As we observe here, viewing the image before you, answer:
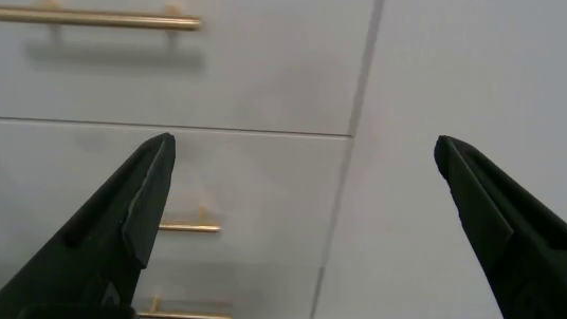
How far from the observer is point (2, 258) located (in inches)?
18.77

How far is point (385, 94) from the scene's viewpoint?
1.011 feet

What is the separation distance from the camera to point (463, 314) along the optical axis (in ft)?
2.107

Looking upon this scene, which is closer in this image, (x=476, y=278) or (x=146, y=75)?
(x=146, y=75)

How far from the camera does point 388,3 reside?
25.4cm

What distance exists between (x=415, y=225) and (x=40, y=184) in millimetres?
447

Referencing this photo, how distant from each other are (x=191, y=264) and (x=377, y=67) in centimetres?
37.3

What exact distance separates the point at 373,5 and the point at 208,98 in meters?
0.158

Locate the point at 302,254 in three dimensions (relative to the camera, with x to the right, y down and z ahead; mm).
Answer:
(26, 132, 483)

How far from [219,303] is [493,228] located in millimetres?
570

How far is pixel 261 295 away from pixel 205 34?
44.0 cm

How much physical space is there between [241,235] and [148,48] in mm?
262

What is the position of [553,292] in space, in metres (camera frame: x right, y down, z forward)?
(0.055, 0.027, 0.070)

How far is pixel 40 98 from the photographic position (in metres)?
0.301

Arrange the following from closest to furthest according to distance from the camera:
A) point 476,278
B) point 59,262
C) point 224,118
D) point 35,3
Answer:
point 59,262
point 35,3
point 224,118
point 476,278

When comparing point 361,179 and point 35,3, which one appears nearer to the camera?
point 35,3

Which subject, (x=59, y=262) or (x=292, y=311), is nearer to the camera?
(x=59, y=262)

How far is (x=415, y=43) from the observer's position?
0.275 m

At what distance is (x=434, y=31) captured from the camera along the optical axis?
10.55 inches

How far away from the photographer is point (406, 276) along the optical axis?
1.757ft

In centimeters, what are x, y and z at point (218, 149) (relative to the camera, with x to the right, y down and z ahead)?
(-6.6, -1.1, 35.0)

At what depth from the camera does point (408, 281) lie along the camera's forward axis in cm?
54.6

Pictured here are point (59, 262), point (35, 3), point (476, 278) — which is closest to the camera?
point (59, 262)
